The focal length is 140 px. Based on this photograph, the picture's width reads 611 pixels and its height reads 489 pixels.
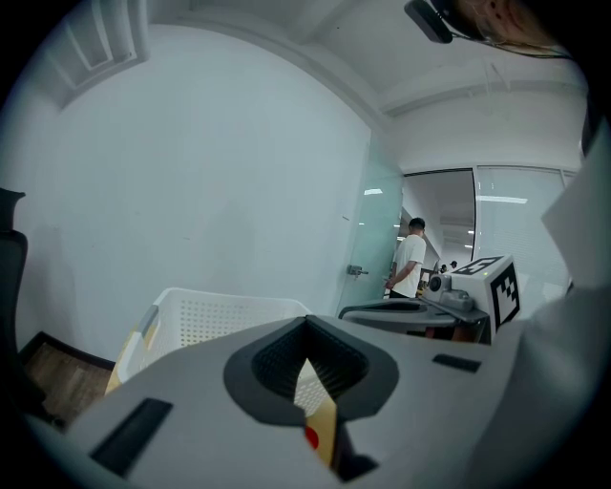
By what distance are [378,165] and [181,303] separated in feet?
5.564

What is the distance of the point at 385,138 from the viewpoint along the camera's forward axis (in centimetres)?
168.3

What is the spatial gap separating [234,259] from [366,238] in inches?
42.27

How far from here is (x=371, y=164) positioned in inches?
46.61

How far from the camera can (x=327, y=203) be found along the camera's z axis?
1.025 metres

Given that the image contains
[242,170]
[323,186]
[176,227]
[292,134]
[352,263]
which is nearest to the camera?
[176,227]

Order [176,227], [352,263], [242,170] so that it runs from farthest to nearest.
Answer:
[352,263], [242,170], [176,227]

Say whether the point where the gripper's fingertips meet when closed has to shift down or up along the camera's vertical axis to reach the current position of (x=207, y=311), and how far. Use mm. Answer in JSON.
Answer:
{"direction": "down", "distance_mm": 109}

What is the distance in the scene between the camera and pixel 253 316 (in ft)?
1.173

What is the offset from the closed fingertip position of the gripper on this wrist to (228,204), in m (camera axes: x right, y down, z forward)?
(-0.392, -0.257, 0.561)

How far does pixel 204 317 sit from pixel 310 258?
2.566 feet

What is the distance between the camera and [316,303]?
1110 millimetres

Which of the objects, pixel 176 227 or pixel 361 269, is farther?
pixel 361 269

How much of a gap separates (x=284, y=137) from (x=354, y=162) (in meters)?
0.672

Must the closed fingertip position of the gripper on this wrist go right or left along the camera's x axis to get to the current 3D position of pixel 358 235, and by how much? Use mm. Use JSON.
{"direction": "right", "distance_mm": 453}

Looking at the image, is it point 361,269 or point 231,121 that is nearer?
point 231,121

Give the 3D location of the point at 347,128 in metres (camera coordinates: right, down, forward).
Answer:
(0.384, -1.023, 1.036)

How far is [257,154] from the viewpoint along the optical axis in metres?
0.702

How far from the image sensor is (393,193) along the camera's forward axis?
145.0 centimetres

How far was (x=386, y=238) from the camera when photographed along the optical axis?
1446 millimetres

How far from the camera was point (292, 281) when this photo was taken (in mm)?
954

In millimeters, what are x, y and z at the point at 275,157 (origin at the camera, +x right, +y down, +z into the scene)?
(-168, -513, 759)

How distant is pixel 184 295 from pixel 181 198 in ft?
1.734

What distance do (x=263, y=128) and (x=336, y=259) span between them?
1.051 meters

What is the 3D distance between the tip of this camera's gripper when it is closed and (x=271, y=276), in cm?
79.5

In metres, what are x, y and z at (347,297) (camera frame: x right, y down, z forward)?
(0.374, 0.462, 1.192)

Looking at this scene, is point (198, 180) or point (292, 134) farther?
point (292, 134)
